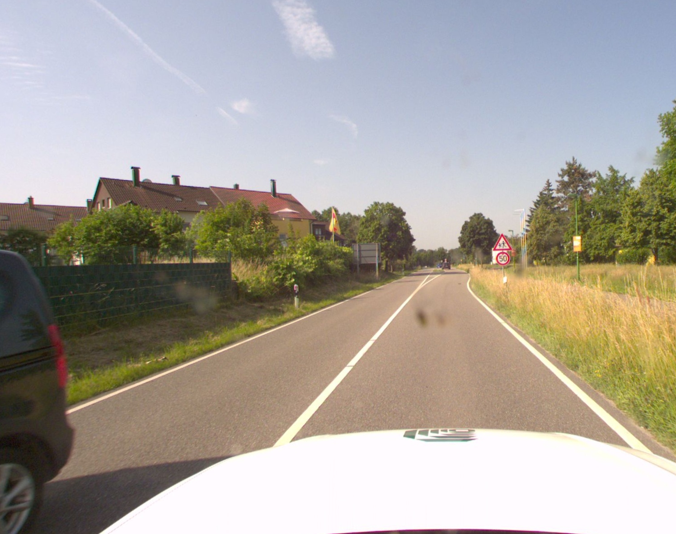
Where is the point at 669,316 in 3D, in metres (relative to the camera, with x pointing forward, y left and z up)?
(4.52, -3.90, -0.59)

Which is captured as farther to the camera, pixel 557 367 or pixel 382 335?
pixel 382 335

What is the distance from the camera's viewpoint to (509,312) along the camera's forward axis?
11.3 m

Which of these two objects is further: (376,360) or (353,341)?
(353,341)

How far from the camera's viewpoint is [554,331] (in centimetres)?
704

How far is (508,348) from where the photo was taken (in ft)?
24.2

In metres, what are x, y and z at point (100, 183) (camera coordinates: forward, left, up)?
(49.98, 22.97, 8.24)

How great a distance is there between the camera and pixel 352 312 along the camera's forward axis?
48.8 ft

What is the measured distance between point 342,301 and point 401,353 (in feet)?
42.7

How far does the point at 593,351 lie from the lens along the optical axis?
5608mm

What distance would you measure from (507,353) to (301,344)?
166 inches

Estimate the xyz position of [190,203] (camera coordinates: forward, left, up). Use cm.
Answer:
(5208, 1536, 683)

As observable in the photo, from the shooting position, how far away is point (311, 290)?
24681 mm

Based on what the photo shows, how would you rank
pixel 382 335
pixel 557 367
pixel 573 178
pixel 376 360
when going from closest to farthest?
pixel 557 367 → pixel 376 360 → pixel 382 335 → pixel 573 178

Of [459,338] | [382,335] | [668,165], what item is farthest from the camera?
[668,165]

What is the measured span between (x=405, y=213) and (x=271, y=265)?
150ft

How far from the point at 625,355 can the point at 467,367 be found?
6.88ft

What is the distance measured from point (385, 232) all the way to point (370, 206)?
5548mm

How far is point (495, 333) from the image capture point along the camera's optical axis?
8.87 metres

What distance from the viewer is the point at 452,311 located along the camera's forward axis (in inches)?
534

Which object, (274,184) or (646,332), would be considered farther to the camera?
(274,184)

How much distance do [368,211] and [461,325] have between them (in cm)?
5541

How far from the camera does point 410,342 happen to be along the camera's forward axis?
852 centimetres
